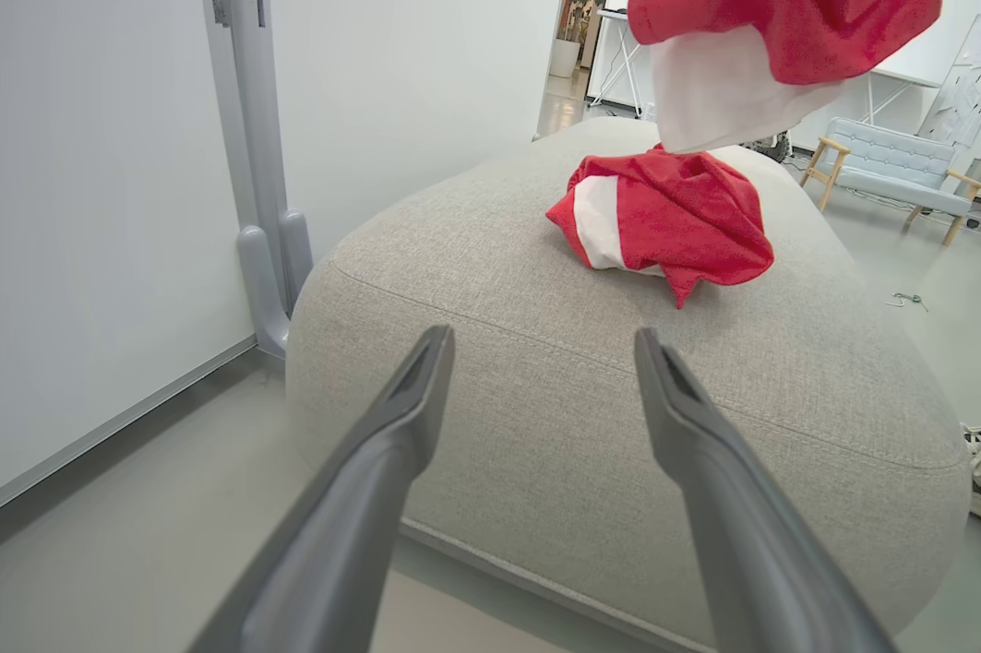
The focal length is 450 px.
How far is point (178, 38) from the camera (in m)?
0.417
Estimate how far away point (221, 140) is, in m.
0.496
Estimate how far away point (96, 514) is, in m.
0.457
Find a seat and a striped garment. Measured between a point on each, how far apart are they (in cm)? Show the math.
Seat: at (538, 415), depth ≈ 30.9 cm
Striped garment: at (676, 218), depth ≈ 32.2 cm
Gap in the image plane ≈ 17.0 cm
Depth gap = 32.2 - 30.9 = 1.3 cm
Total distance = sqrt(gap in the image plane^2 + depth gap^2) = sqrt(17.0^2 + 1.3^2) = 17.0 cm
